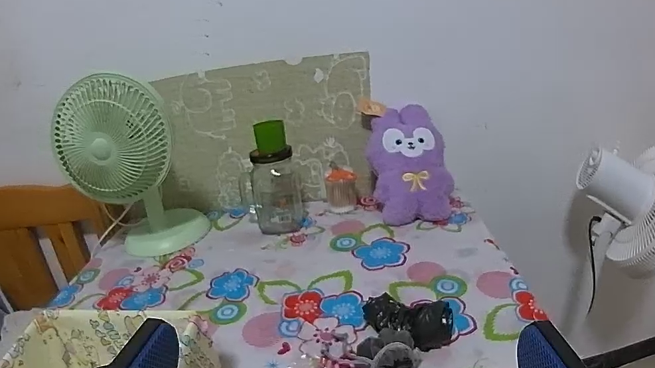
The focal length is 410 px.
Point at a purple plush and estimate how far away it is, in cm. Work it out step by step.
Position in the image: (411, 163)
Edges: (370, 167), (444, 156)
Size in the image = √((444 − 370)² + (167 − 156)²) = 75 px
Real size ≈ 13.1 cm
Distance = focal length × real size ÷ size in the image = 410 × 13.1 ÷ 75 = 71.6 cm
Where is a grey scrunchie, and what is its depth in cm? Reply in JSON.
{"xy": [391, 356], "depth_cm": 35.1}
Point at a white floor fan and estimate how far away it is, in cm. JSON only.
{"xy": [650, 209], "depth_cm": 62.6}
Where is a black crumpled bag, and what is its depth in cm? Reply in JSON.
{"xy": [409, 315], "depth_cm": 42.1}
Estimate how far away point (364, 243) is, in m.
0.638
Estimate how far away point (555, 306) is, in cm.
96.7
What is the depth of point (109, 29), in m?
0.672
